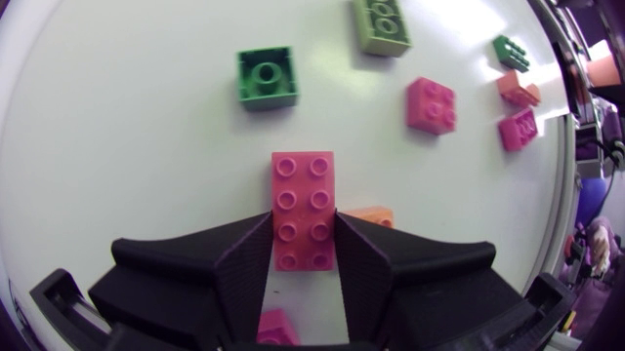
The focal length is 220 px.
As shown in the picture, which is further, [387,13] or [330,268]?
[387,13]

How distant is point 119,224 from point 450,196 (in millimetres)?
247

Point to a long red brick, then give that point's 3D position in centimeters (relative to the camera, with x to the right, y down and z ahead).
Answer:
(303, 207), at (0.1, 2.4, 10.9)

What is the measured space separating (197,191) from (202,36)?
0.359ft

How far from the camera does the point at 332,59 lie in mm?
139

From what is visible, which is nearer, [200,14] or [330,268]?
[330,268]

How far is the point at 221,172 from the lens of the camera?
0.414 ft

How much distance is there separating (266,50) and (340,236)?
10.2 cm

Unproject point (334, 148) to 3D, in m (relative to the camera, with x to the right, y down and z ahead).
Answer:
(0.020, -0.006, 0.133)

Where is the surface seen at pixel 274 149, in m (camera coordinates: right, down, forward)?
(-0.016, -0.005, 0.130)

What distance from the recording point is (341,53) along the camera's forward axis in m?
0.14

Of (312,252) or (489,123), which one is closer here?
(312,252)

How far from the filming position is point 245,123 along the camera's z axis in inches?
5.12

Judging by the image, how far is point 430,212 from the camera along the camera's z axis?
0.446 ft

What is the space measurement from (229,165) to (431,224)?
0.470 feet

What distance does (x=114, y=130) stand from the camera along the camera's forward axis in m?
0.12

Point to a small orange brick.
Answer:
(371, 214)

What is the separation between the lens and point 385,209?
0.12 meters

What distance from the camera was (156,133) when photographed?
0.12 metres
